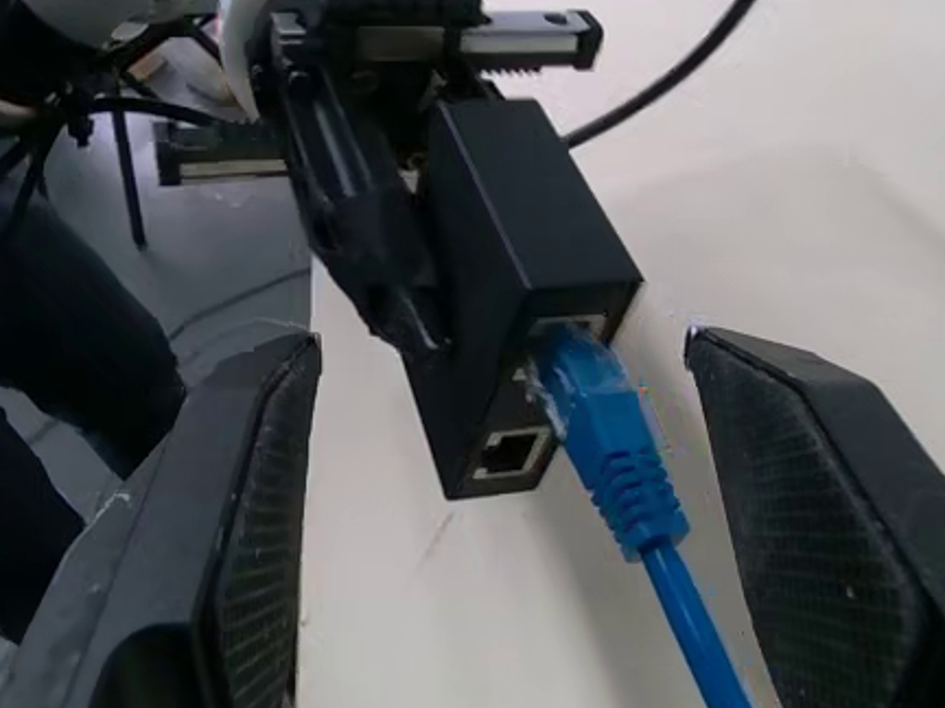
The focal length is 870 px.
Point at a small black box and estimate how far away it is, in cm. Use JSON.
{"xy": [532, 254], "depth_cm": 12.5}
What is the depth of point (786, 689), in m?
0.078
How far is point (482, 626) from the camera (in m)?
0.223
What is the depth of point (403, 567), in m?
0.243
